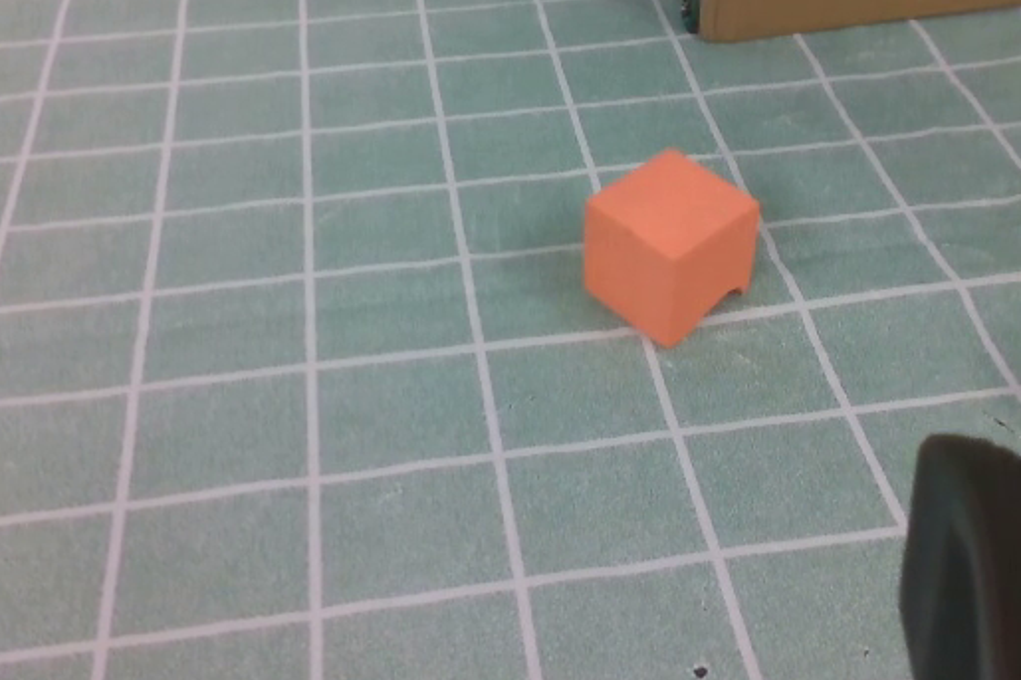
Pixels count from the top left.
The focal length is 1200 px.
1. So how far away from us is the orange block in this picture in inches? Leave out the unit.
13.0
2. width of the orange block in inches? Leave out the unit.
2.0
